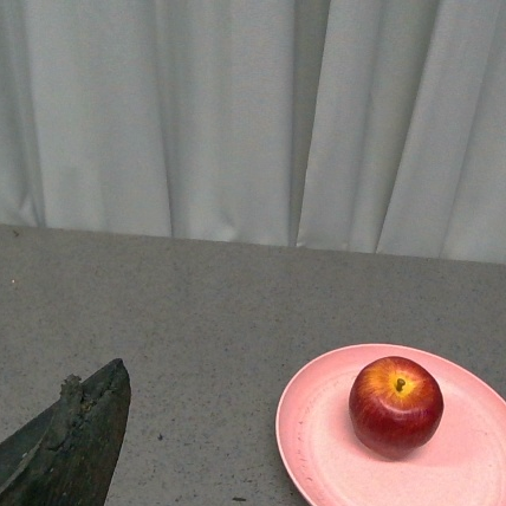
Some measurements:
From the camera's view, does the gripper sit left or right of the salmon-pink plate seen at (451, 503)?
Left

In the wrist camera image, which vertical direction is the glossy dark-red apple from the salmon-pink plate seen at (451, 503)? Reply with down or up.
Up

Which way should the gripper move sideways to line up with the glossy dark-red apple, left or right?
Right

